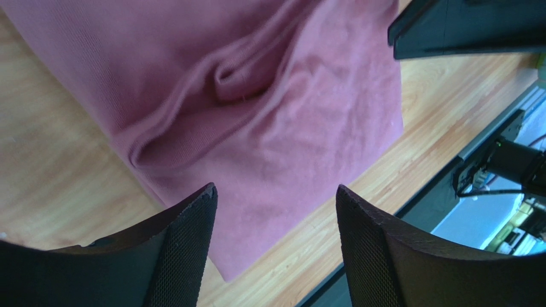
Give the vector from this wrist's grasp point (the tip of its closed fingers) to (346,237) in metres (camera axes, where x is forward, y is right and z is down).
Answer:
(-0.025, 0.032, 0.017)

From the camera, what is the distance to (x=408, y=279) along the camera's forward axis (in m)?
0.066

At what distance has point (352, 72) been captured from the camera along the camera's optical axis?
211 mm

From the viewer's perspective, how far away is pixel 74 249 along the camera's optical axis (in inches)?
2.57

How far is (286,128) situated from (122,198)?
111 millimetres

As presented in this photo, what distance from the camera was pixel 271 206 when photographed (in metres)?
0.210

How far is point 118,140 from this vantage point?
14.2 centimetres

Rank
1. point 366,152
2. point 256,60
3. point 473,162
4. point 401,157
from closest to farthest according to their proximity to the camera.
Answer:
point 256,60
point 366,152
point 401,157
point 473,162

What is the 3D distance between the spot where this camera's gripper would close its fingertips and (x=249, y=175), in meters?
0.041

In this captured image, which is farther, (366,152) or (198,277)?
(366,152)

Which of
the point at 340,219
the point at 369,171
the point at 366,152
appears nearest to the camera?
the point at 340,219

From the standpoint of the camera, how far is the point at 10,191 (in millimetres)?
134

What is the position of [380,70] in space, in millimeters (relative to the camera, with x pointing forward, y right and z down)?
(229, 86, -71)

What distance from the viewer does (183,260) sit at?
9.5 centimetres

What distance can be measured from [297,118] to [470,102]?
1.045 feet

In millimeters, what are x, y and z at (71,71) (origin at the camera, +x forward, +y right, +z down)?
(127, -96, -39)

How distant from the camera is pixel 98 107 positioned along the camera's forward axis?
0.454 feet

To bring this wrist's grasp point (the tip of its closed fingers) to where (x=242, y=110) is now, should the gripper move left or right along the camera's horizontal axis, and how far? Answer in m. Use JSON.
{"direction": "left", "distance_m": 0.020}

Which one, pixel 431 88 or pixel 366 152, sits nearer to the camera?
pixel 366 152

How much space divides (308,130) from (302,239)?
0.138 metres

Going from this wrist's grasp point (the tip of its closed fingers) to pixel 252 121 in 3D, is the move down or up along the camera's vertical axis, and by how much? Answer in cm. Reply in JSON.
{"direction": "up", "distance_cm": 4.0}

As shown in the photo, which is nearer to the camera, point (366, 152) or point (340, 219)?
point (340, 219)

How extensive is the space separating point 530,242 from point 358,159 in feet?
13.831

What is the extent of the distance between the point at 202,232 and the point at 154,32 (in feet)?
0.336

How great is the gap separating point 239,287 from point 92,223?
0.498ft

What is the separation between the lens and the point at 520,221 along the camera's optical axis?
3343 mm

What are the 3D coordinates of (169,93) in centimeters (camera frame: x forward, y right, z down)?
(15.2, -5.9, -3.4)
